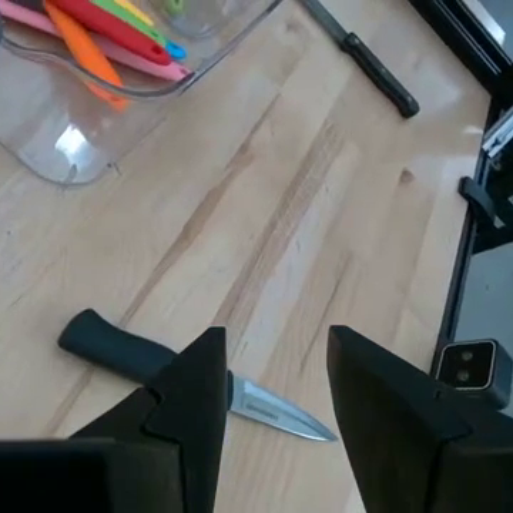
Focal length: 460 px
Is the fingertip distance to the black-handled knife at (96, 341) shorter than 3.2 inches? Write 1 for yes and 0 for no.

0

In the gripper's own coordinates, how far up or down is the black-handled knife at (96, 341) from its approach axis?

down by 2.4 inches

